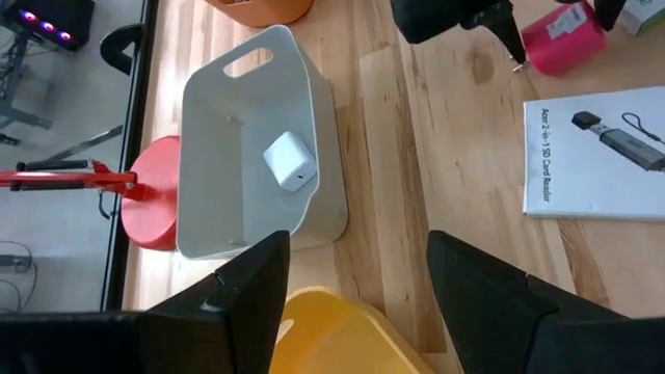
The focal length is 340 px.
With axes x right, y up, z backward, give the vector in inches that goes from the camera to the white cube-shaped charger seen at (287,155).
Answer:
(-1.8, 1.3, -12.9)
